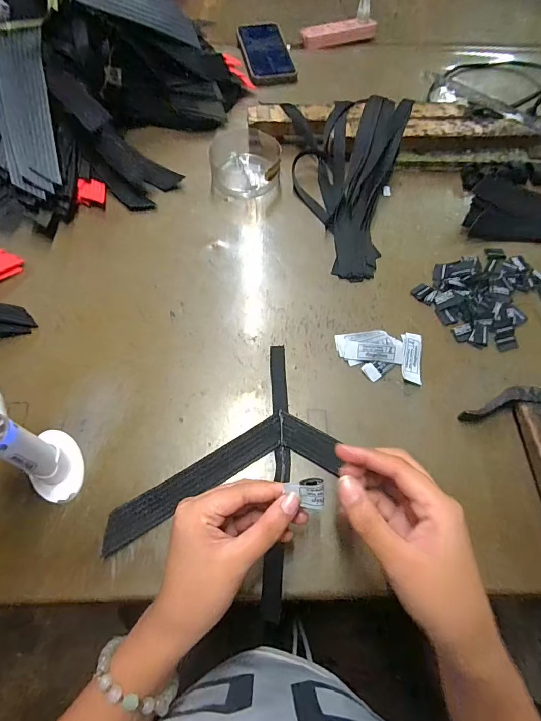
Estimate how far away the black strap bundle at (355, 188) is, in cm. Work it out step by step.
Edge pixels: (349, 101), (349, 282)
Real size: about 24.8 cm
Apparent size = 282 - 101 = 181 px
Focal length: about 370 px
Depth = focal length * real size / apparent size = 370 * 24.8 / 181 = 50.7 cm
